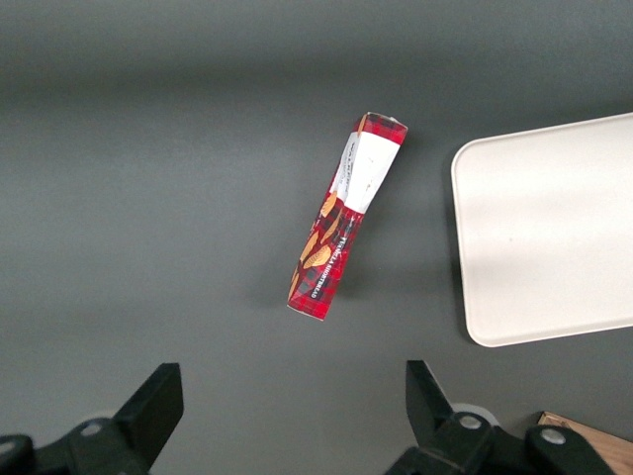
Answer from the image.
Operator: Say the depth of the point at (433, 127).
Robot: About 45 cm from the camera.
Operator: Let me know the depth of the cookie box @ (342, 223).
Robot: It's 37 cm away.
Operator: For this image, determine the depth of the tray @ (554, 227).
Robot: 47 cm or so.
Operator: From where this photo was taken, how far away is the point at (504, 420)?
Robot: 53 cm, roughly.
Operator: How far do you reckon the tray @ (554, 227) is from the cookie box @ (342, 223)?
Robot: Around 29 cm, point to point.
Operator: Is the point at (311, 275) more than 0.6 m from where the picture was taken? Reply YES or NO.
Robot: NO
